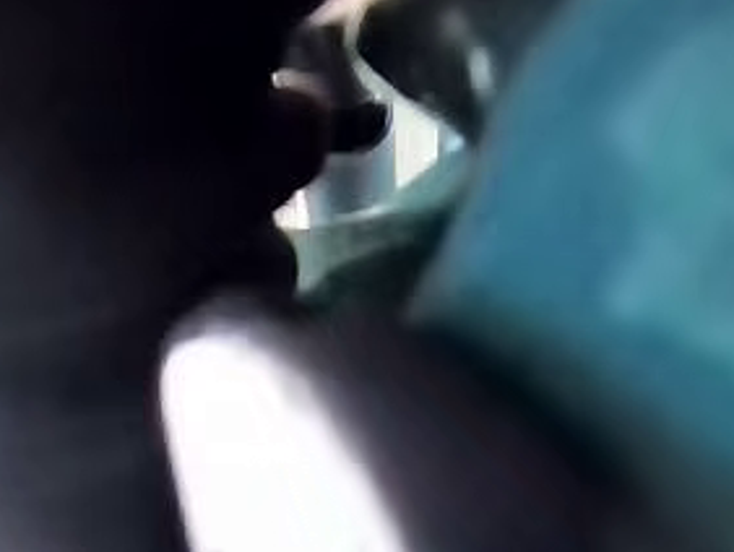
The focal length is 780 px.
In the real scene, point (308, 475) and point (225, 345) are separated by 1.3 cm, point to point.
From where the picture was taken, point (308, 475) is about 6.0 cm away.
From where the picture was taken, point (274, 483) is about 7.0 cm away.
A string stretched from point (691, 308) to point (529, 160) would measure 1.8 cm.
